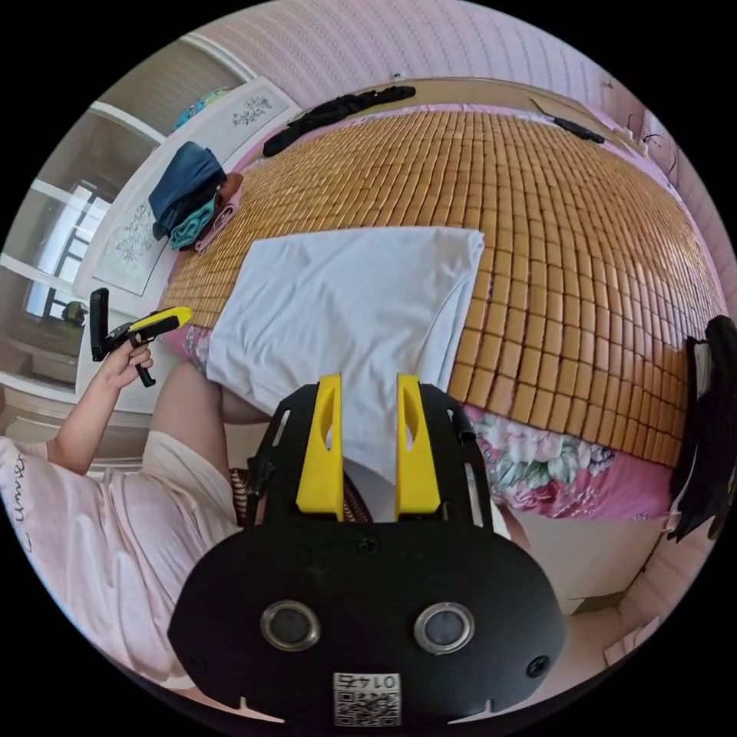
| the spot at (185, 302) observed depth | 54.6 cm |
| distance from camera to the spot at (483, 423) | 20.7 cm |
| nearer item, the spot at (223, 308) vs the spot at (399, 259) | the spot at (399, 259) |
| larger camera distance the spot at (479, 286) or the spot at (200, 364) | the spot at (200, 364) |
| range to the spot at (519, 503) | 19.0 cm |
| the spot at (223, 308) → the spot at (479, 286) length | 50.3 cm |
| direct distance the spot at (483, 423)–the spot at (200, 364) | 60.4 cm |
